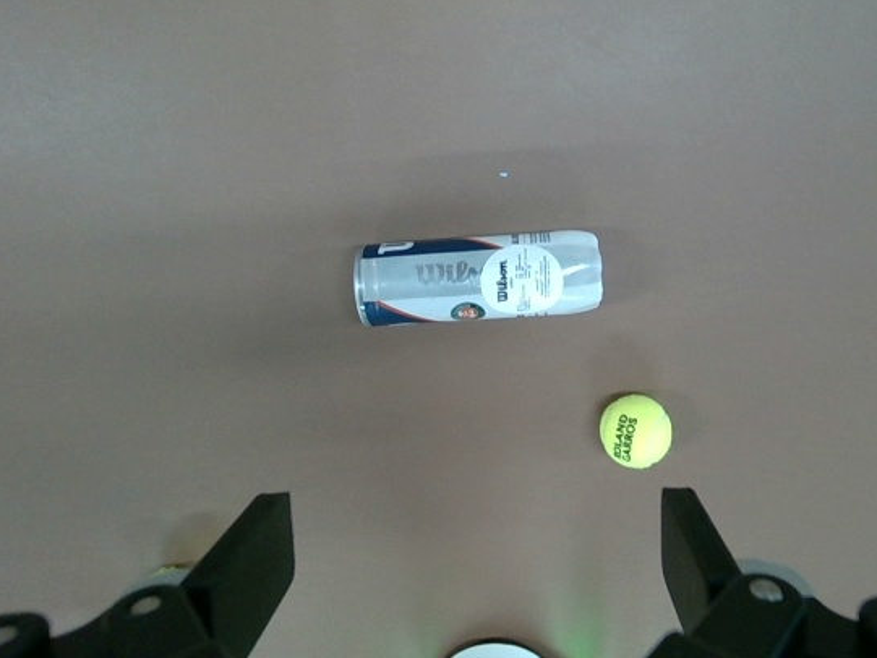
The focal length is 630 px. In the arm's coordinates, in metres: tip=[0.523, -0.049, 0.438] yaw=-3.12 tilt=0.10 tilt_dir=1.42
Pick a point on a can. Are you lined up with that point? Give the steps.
Can: pixel (527, 273)
Where the gripper would land: (510, 243)
Gap right in the image ≈ 0.015 m
Gap up in the image ≈ -0.022 m
Image right, in the arm's axes = (cos(yaw), sin(yaw)) = (cos(-3.12), sin(-3.12)) = (-1.000, -0.022)
Image up, in the arm's axes = (-sin(yaw), cos(yaw)) = (0.022, -1.000)
Move = gap right × image right + gap up × image up = 0.015 × (-1.000, -0.022) + (-0.022) × (0.022, -1.000) = (-0.015, 0.022) m
New position = tip + move = (0.523, -0.049) + (-0.015, 0.022) = (0.508, -0.027) m
Length of the move = √((-0.015)² + 0.022²) = 0.027 m
Lined up (within 0.02 m)? 0.027 ≥ 0.02, so no
